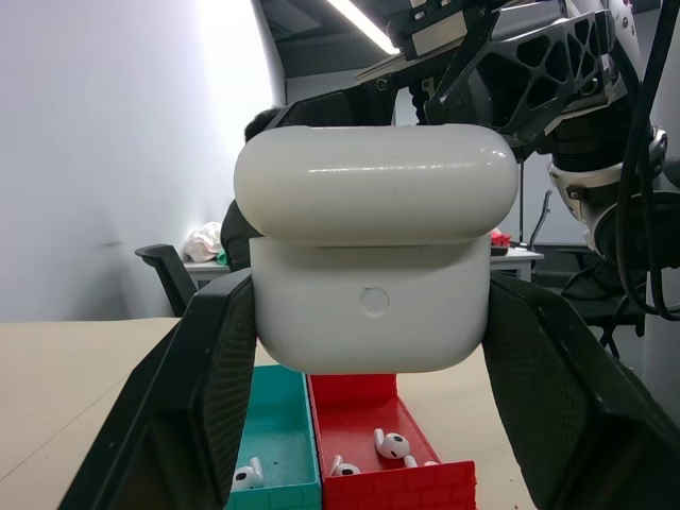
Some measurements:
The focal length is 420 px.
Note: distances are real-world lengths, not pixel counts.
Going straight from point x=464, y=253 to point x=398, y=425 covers 27.3 centimetres.
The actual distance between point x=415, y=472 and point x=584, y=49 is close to 18.2 centimetres.
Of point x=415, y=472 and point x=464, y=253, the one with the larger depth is point x=415, y=472.
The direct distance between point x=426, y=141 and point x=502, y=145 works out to 1.4 centimetres.
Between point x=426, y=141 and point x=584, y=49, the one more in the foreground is point x=426, y=141.
